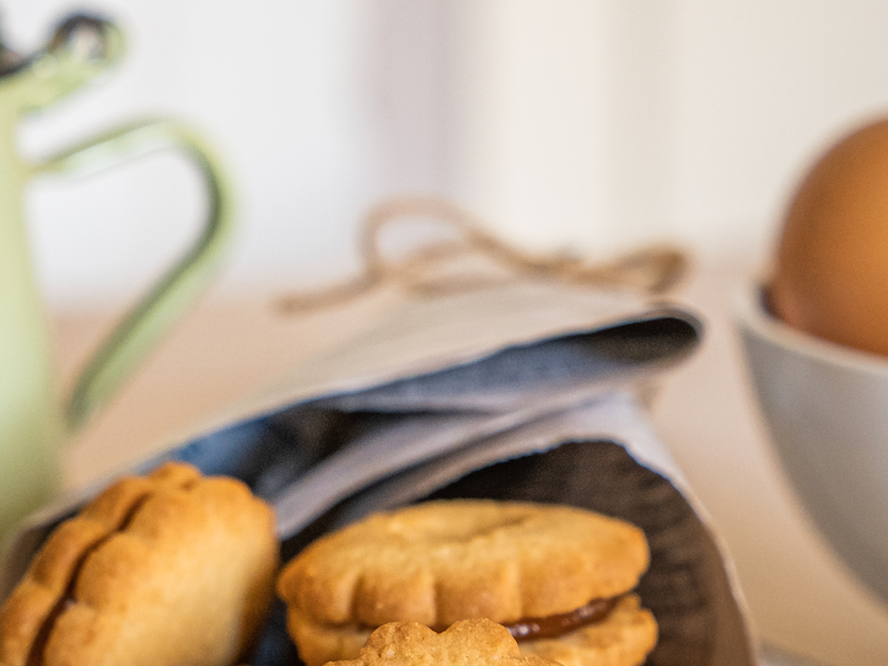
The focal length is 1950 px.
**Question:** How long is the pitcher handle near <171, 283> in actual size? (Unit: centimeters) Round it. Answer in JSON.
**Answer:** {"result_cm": 6}

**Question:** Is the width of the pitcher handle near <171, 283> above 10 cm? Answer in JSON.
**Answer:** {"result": false}

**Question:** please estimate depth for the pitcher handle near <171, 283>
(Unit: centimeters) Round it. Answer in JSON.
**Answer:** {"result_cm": 38}

